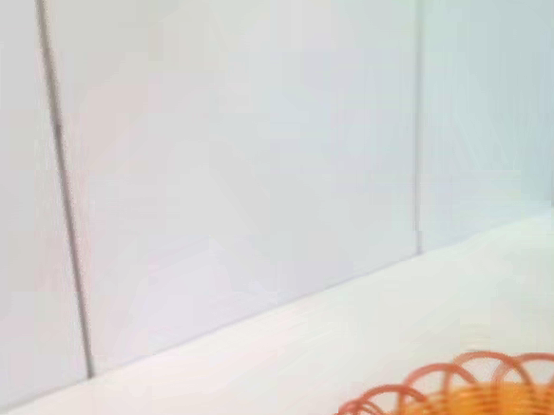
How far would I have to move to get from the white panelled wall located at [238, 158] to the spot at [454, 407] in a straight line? 25.9cm.
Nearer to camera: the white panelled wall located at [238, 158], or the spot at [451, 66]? The white panelled wall located at [238, 158].
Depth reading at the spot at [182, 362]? 44.2cm.
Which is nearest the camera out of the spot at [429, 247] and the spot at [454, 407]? The spot at [454, 407].
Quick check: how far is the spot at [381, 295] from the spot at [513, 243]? 23.7cm.
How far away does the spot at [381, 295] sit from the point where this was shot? 55.4cm.
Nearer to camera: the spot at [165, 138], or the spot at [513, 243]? The spot at [165, 138].
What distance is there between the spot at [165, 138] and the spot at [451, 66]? 36.4cm.
